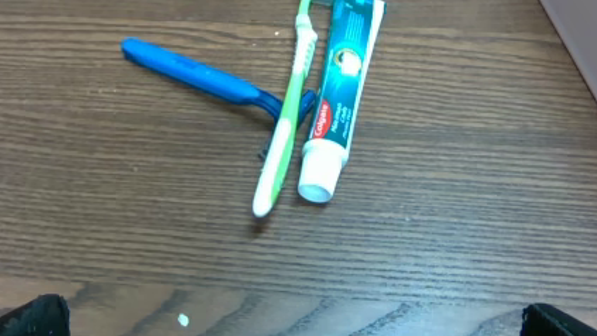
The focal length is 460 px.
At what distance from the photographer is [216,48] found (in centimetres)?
26.4

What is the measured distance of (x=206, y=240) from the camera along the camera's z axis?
20.4 cm

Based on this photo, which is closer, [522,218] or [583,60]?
[522,218]

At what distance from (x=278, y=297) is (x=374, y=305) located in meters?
0.040

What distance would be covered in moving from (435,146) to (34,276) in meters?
0.193

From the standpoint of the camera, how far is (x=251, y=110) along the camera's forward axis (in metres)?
0.241

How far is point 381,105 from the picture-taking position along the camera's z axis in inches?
9.57

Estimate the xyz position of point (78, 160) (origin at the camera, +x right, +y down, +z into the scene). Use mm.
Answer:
(-108, -4, 224)

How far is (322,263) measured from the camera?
199 mm

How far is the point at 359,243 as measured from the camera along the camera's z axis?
0.668 ft

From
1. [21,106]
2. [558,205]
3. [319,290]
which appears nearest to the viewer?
[319,290]

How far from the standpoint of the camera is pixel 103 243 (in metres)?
0.202

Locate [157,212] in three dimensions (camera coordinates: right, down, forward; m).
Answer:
(-0.065, 0.020, 0.211)

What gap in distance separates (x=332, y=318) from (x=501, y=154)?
0.386ft

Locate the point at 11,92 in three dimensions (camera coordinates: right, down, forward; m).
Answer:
(-0.156, -0.041, 0.246)

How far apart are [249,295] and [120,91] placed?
134mm

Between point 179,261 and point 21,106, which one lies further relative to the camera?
point 21,106

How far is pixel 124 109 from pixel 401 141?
0.145 m

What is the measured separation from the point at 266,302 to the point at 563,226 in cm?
13.8

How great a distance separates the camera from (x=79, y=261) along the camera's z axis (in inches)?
7.81

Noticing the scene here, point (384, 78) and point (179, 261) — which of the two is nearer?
point (179, 261)

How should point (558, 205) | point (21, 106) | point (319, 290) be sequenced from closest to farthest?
point (319, 290) < point (558, 205) < point (21, 106)

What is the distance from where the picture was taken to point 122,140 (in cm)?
23.1
